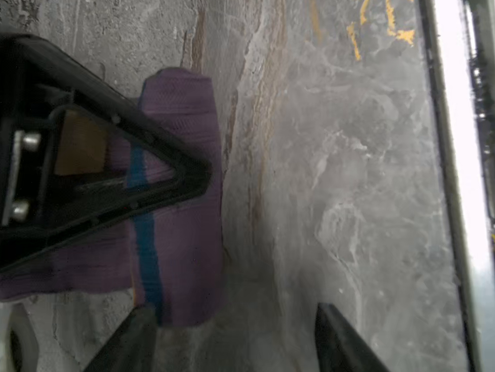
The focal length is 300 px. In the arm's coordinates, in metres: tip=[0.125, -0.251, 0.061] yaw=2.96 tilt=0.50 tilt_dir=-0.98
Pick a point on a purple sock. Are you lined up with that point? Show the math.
Purple sock: at (189, 246)
Spot straight below the gripper: (275, 255)
Offset right in the image ~ -0.031 m
Offset up in the image ~ 0.012 m
Image right, in the arm's axes = (cos(yaw), sin(yaw)) = (cos(2.96), sin(2.96)) = (-0.984, 0.181)
Image up, in the arm's axes = (-sin(yaw), cos(yaw)) = (-0.181, -0.984)
Move = offset right * image right + offset up * image up = -0.031 * (-0.984, 0.181) + 0.012 * (-0.181, -0.984) = (0.028, -0.017) m
New position = tip + move = (0.125, -0.251) + (0.028, -0.017) = (0.153, -0.268) m
Length of the move = sqrt(0.028**2 + (-0.017)**2) = 0.033 m
Lined up (within 0.02 m)? 0.033 >= 0.02, so no
